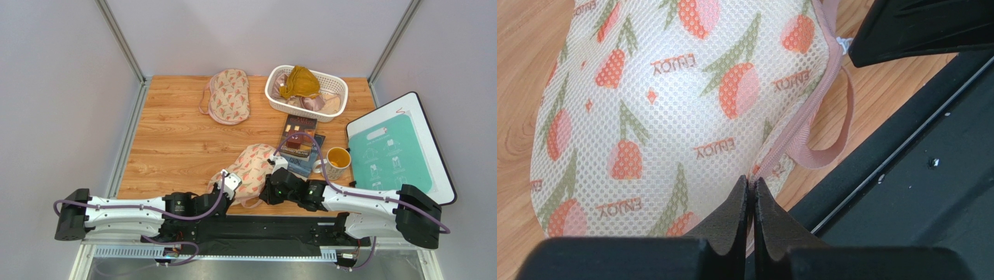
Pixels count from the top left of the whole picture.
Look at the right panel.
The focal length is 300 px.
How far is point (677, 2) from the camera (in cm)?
15.9
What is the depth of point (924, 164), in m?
0.222
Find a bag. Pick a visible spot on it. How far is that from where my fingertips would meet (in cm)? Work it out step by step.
Where the fingertips would meet: pixel (750, 185), depth ≈ 14.9 cm
Bag: pixel (661, 95), depth ≈ 15.6 cm
Ahead = object depth − fingertip depth = 15.6 − 14.9 = 0.7 cm
Right of the fingertips ≈ -4.7 cm
Down from the fingertips ≈ -4.6 cm
Distance = √(ahead² + right² + down²) = √(0.7² + (-4.7)² + (-4.6)²) = 6.6 cm
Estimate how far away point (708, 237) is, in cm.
7.8
